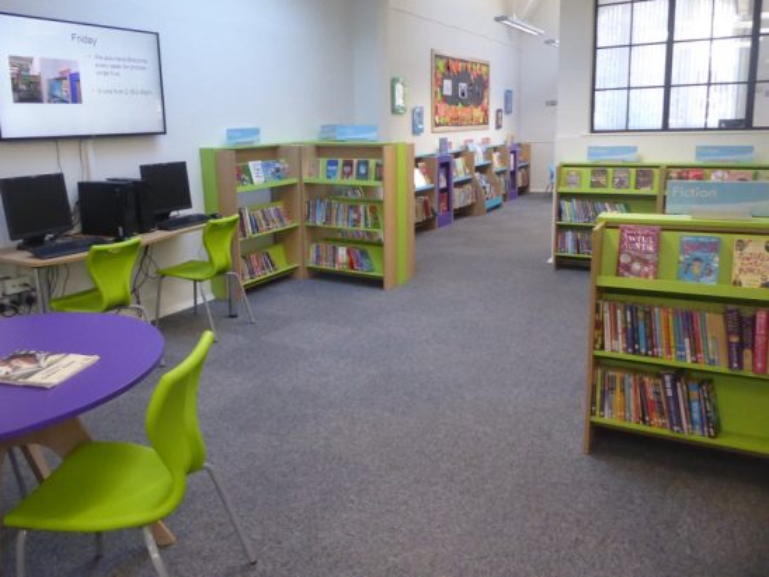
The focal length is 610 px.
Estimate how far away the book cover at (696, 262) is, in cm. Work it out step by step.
Edges: (698, 235), (698, 283)
True size ≈ 19.6 cm
Size in pixels = 283 - 235 = 48 px
Depth = focal length · true size / size in pixels = 610 · 19.6 / 48 = 249.1 cm
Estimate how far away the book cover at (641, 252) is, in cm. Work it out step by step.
Edges: (638, 224), (638, 278)
True size ≈ 22.8 cm
Size in pixels = 278 - 224 = 54 px
Depth = focal length · true size / size in pixels = 610 · 22.8 / 54 = 257.6 cm
